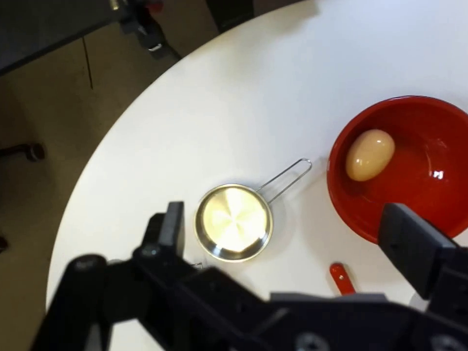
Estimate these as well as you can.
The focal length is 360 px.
### Along its longest axis, how long is the egg? Give it in inches. Just the number.
2.6

### Work out how far the table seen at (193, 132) is from the camera's viewpoint. Give it in inches. Just the number.
18.9

### How wide must the gripper open to fit around the egg? Give it in inches. Just the number.
1.9

### How far is the small silver pan from me, looking through this camera? Give it in inches. Just the number.
18.7

